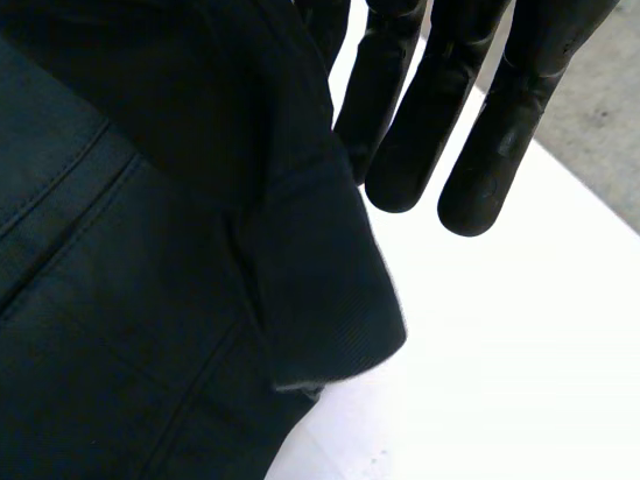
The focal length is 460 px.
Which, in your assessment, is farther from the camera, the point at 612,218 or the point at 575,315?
the point at 612,218

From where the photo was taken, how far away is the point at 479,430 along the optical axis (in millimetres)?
244

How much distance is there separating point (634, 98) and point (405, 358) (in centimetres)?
48.5

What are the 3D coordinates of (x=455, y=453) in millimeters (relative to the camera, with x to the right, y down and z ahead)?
(67, 105, 228)

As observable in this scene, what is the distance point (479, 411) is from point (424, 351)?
0.043 m

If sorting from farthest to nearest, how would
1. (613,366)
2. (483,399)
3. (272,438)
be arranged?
(613,366), (483,399), (272,438)

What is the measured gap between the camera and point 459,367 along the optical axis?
0.265 m

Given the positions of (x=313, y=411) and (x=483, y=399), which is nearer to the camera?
(x=313, y=411)

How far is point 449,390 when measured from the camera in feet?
0.822

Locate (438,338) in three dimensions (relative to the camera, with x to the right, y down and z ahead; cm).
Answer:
(7.0, 5.8, 27.3)

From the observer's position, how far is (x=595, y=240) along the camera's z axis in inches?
19.68

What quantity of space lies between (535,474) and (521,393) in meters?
0.045

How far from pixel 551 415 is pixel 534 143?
16.62 inches

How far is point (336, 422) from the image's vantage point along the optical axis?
21.1cm

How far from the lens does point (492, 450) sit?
0.240m

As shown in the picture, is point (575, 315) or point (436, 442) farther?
point (575, 315)

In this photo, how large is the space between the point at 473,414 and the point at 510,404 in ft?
0.102

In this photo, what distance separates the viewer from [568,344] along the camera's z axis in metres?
0.331

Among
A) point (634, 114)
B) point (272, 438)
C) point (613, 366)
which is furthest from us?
point (634, 114)

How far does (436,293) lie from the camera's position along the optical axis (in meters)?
0.299

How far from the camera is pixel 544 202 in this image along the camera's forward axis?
1.647 feet

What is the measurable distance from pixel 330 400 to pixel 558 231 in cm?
36.2

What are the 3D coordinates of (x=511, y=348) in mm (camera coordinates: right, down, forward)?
(123, 70, 296)
